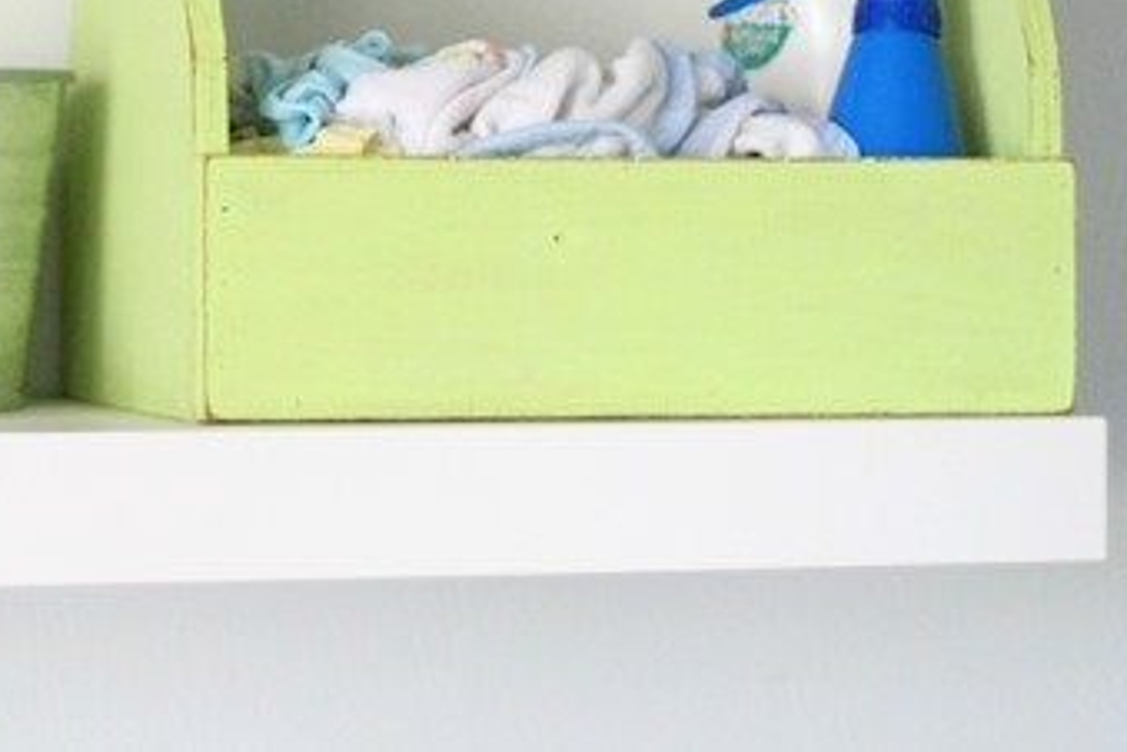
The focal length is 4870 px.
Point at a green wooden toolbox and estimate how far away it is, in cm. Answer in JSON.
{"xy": [553, 227], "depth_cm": 168.5}
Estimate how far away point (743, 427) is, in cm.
168.3
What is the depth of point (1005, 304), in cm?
172.7
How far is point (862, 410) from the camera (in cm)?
171.2
